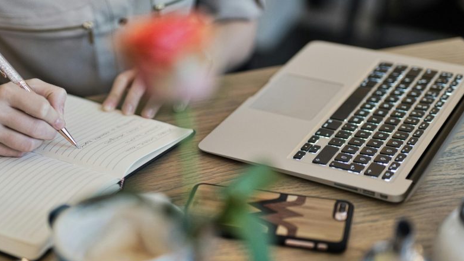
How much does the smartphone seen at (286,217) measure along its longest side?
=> 14.5 cm
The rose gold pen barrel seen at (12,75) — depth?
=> 95.2 cm
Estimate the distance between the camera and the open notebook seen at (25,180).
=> 90.0 cm
